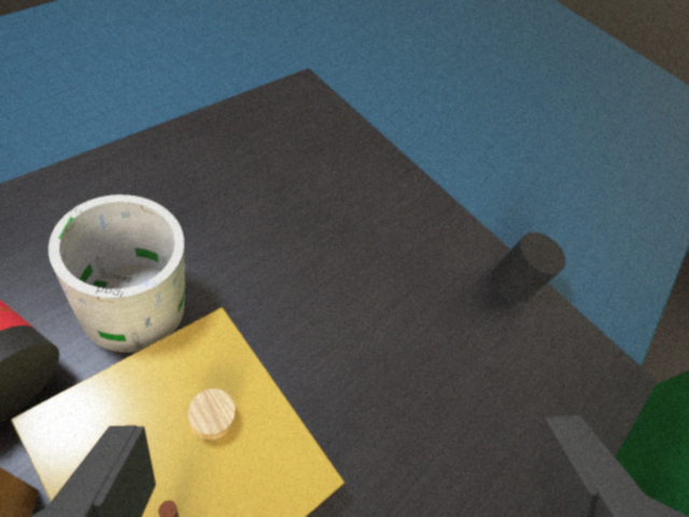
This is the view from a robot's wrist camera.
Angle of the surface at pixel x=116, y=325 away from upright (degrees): 1 degree
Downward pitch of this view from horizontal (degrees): 54 degrees
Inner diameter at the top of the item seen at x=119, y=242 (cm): 5.4 cm
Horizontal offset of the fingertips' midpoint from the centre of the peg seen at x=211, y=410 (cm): 5.9 cm
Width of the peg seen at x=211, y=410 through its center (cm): 2.3 cm
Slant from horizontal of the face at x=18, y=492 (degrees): 90 degrees
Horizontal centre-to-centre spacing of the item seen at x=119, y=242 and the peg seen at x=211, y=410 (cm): 9.1 cm
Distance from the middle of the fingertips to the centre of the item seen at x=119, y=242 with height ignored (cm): 15.0 cm
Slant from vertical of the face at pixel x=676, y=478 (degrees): 0 degrees
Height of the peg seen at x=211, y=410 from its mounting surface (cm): 1.3 cm
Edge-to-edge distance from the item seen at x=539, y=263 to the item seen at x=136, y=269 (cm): 23.5 cm
